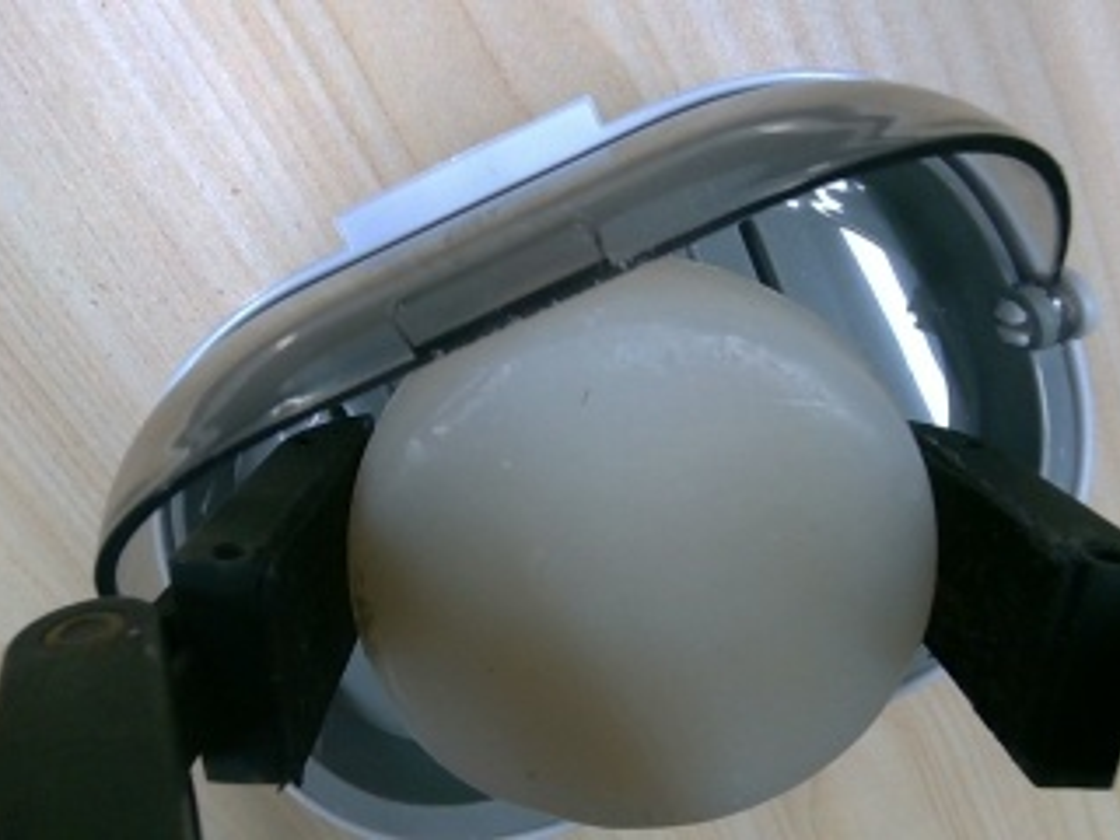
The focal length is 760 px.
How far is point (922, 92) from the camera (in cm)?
12.9
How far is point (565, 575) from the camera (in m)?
0.078
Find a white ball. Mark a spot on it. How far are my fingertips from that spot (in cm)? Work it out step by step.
Where the fingertips would meet: pixel (621, 478), depth ≈ 11.2 cm
White ball: pixel (642, 558), depth ≈ 7.7 cm
Ahead = object depth - fingertip depth = 7.7 - 11.2 = -3.5 cm
Right of the fingertips ≈ -0.1 cm
Down from the fingertips ≈ 0.6 cm
Straight-line distance = sqrt(ahead^2 + right^2 + down^2) = sqrt((-3.5)^2 + (-0.1)^2 + 0.6^2) = 3.6 cm
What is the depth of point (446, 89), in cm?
12.7
